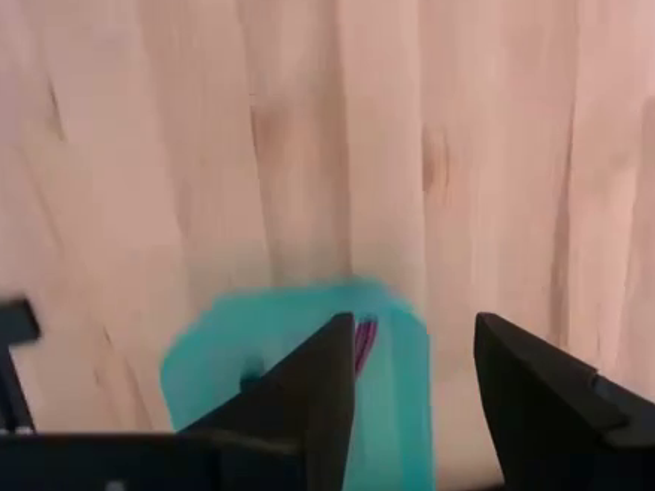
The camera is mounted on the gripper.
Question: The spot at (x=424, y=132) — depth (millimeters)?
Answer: 257 mm.

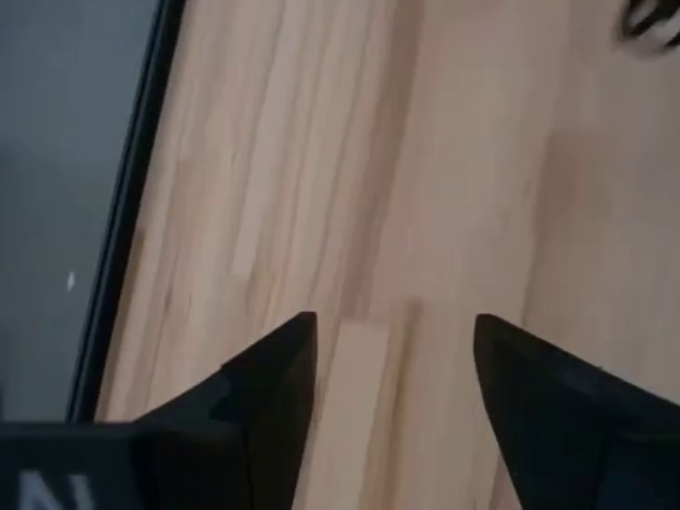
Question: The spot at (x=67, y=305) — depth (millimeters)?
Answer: 544 mm.

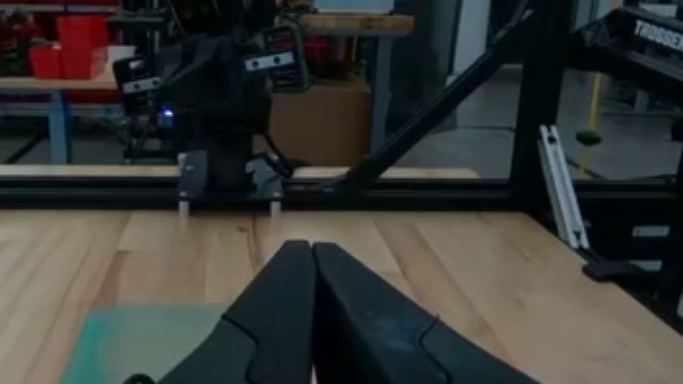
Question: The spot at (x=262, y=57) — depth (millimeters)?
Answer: 569 mm.

